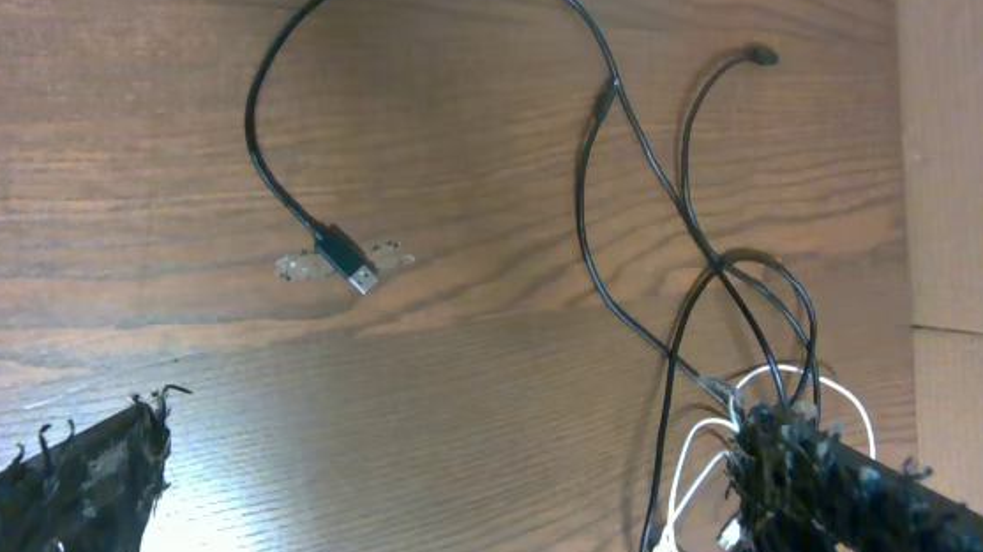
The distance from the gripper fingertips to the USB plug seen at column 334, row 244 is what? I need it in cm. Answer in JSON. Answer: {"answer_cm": 24.8}
